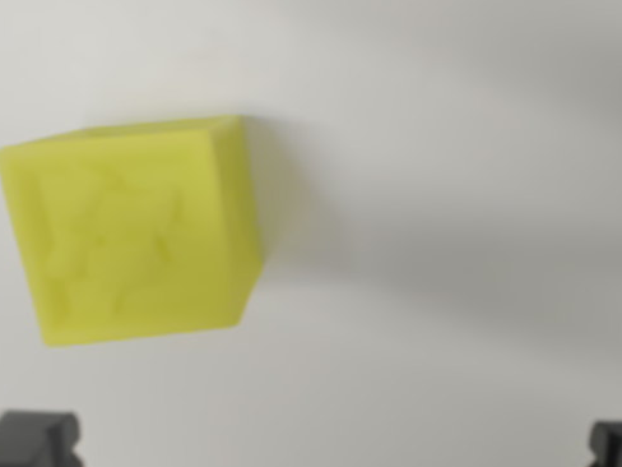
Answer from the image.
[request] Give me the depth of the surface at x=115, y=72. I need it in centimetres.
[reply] 21.3
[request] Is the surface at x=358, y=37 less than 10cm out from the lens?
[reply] No.
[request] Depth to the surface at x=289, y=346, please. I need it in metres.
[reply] 0.228
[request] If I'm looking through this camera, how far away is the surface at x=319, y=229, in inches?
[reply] 8.6
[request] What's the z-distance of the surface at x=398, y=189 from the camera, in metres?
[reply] 0.214
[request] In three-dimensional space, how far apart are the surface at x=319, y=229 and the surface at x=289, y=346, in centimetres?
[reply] 4.4
